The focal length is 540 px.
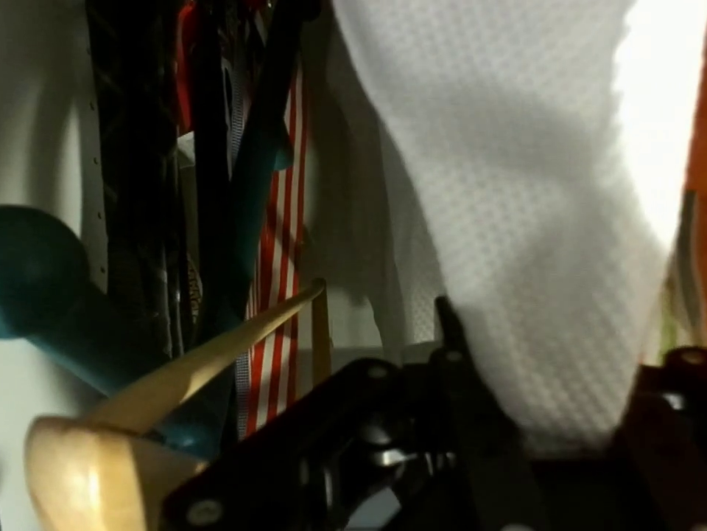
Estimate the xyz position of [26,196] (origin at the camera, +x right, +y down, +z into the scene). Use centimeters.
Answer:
(-16.2, -3.4, 27.9)

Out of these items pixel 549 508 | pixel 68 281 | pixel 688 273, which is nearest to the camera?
pixel 549 508

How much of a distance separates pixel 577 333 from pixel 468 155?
0.039 m

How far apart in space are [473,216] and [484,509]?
0.052 meters

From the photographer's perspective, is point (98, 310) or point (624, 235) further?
point (98, 310)

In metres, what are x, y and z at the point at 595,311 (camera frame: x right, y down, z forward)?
(0.044, 0.008, 0.095)

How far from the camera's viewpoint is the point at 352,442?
0.108 metres

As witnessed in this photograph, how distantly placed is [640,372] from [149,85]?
0.900ft

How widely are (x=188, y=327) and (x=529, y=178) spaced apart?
0.249 meters

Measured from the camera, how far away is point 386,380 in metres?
0.116

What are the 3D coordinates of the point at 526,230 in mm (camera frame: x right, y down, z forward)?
(32, -7, 99)

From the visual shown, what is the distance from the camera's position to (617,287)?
0.306 ft

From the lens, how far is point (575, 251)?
0.315 ft

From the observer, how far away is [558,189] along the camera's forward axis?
9.6cm

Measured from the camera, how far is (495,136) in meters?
0.098

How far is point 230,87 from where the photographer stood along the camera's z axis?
0.428 metres

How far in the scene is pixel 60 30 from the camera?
294 mm

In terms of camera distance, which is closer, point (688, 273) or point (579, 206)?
point (579, 206)

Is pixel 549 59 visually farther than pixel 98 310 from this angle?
No

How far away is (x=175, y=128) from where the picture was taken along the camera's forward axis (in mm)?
303

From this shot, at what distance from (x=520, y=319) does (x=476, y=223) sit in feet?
0.067

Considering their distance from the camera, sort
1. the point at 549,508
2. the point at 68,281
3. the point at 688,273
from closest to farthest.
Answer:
1. the point at 549,508
2. the point at 68,281
3. the point at 688,273

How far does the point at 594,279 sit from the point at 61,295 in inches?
4.27
